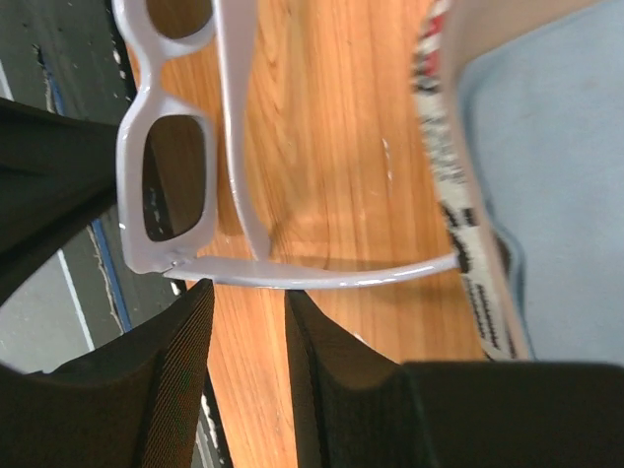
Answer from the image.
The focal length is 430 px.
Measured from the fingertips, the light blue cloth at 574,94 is 10.7 centimeters away.
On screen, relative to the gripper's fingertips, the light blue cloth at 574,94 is higher.
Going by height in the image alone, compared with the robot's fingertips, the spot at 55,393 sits lower.
